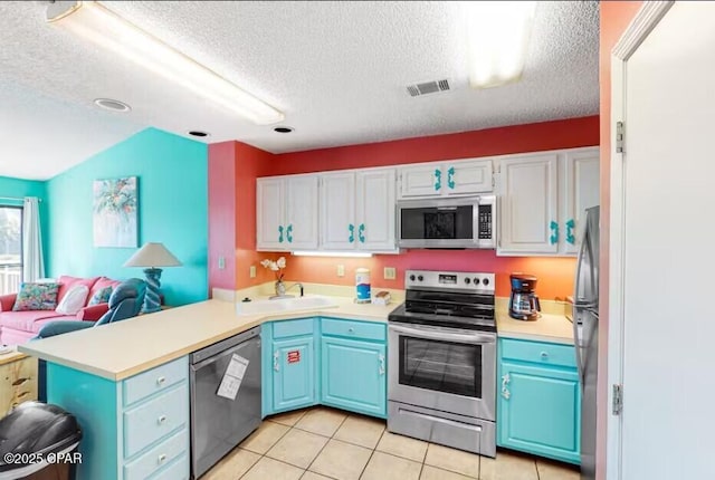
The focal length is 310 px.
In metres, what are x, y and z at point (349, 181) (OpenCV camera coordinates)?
(-0.08, -0.53, 2.78)

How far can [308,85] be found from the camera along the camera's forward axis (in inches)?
73.2

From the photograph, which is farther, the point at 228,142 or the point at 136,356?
the point at 228,142

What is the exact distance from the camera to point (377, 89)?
75.9 inches

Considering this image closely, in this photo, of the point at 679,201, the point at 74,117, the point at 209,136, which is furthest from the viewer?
the point at 74,117

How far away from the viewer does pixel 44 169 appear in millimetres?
4508

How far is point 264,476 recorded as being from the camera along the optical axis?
1938mm

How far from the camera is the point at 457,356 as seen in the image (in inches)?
84.7

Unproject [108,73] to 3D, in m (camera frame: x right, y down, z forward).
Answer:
(-1.36, -0.92, 1.70)

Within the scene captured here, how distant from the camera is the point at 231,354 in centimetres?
211

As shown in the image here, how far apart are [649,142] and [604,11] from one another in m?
0.56

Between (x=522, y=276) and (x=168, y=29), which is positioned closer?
(x=168, y=29)

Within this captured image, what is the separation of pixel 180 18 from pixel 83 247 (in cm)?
460

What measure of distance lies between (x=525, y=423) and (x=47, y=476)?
2.60 m

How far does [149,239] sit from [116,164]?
123 centimetres

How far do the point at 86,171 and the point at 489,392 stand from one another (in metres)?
5.63

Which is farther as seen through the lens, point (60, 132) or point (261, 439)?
point (60, 132)

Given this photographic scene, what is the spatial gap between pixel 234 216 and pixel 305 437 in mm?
1972

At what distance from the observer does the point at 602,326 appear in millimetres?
1113

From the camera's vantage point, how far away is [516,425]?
2035 millimetres

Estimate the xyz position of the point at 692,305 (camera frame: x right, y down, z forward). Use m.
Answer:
(0.81, 0.16, 0.75)

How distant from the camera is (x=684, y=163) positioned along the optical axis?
2.54 ft

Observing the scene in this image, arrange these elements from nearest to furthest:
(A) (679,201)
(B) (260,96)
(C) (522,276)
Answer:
(A) (679,201), (B) (260,96), (C) (522,276)
